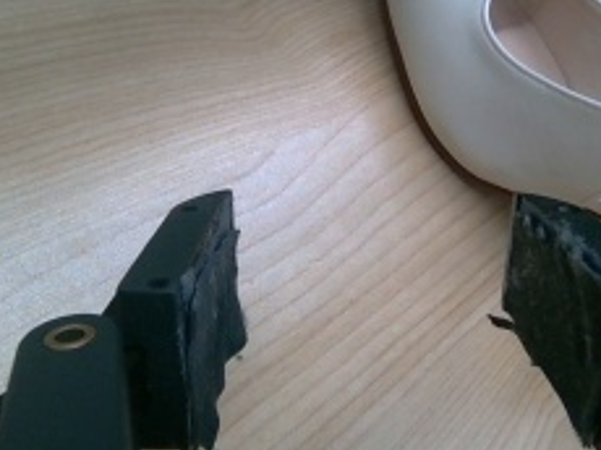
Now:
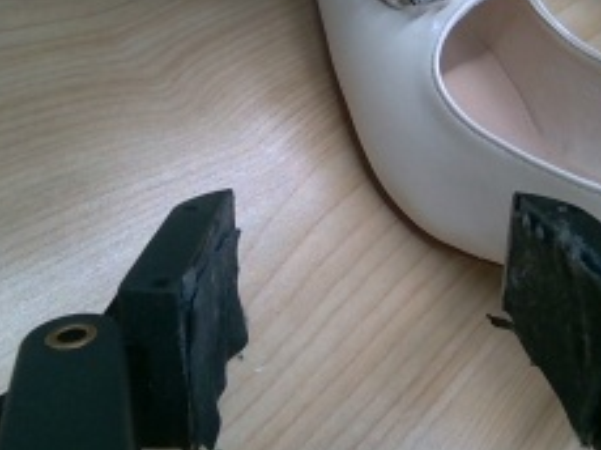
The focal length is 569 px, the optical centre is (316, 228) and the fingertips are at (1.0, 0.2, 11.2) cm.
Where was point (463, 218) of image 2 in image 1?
[504, 154]
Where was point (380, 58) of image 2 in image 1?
[435, 5]
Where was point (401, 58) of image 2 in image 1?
[454, 6]
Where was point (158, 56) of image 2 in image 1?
out of view
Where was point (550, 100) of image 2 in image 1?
[585, 65]
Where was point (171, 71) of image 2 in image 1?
[248, 8]
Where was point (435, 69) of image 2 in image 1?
[484, 16]
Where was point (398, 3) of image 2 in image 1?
out of view
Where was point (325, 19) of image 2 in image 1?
out of view
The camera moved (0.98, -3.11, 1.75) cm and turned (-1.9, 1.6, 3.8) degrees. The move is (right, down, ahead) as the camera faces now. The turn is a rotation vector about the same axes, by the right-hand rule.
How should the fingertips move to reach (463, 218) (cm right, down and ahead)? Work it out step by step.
In image 1: (504, 154)
Lens distortion: small
With the camera's turn undone = (504, 154) rotated by (1.9, -1.6, -3.8) degrees = (482, 124)
Disparity in y = 124 - 218 = -94 px
Pixels from centre = 124 - 228 = -104 px
Depth = (focal length * move down - pixels from centre * move ahead) / disparity = (569 * (-3.11) - (-104) * 1.75) / (-94) = (-1769.59 - (-182)) / (-94) = -1587.59 / (-94) = 16.9 cm
Right of the camera = (x - centre x) * depth / focal length = (463 - 316) * 16.9 / 569 = 4.4 cm
Down from the camera = (y - centre y) * depth / focal length = (218 - 228) * 16.9 / 569 = -0.3 cm
From the fingertips = (right, down, depth) - fingertips = (4.4, -0.3, 16.9) - (1.0, 0.2, 11.2) = (3.4, -0.5, 5.7) cm
Between the fingers? no
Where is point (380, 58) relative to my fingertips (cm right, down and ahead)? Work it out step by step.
In image 1: (435, 5)
Lens distortion: small
With the camera's turn undone = (435, 5) rotated by (1.9, -1.6, -3.8) degrees = (404, -23)
Disparity in y = -23 - 58 = -81 px
Pixels from centre = -23 - 228 = -251 px
Depth = (focal length * move down - pixels from centre * move ahead) / disparity = (569 * (-3.11) - (-251) * 1.75) / (-81) = (-1769.59 - (-439.25)) / (-81) = -1330.34 / (-81) = 16.4 cm
Right of the camera = (x - centre x) * depth / focal length = (380 - 316) * 16.4 / 569 = 1.8 cm
Down from the camera = (y - centre y) * depth / focal length = (58 - 228) * 16.4 / 569 = -4.9 cm
From the fingertips = (right, down, depth) - fingertips = (1.8, -4.9, 16.4) - (1.0, 0.2, 11.2) = (0.8, -5.1, 5.2) cm
Between the fingers? no
